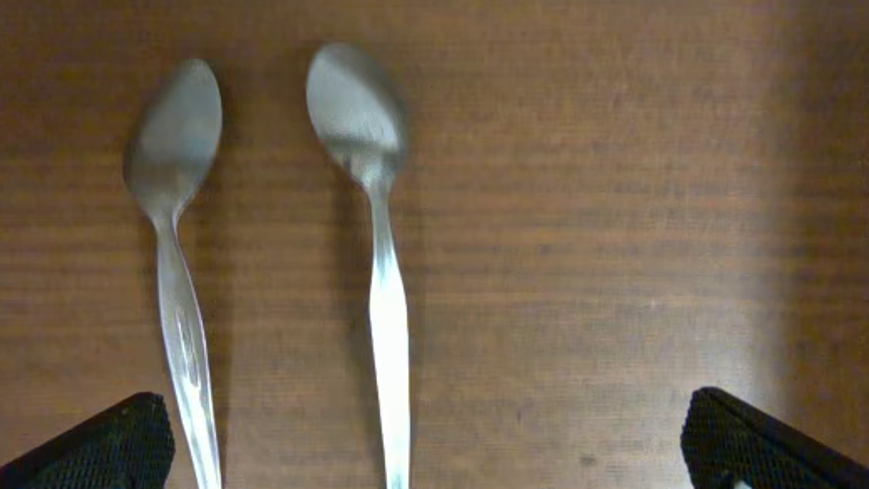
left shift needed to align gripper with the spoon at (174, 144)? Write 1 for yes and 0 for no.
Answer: 1
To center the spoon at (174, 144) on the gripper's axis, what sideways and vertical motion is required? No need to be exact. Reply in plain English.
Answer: Aligning the claw with the spoon at (174, 144) in the gripper's own frame takes 7 cm to the left and 3 cm up.
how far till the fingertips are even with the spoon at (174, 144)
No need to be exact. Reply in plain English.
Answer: The fingertips would draw level with the spoon at (174, 144) after a forward move of 7 cm.
